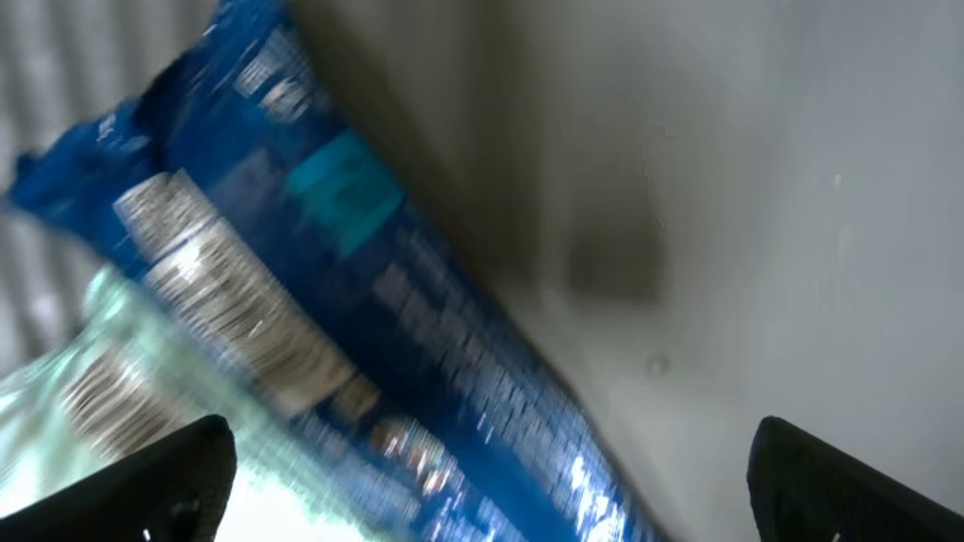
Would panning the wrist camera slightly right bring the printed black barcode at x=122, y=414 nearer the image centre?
No
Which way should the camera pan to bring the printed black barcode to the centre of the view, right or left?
Left
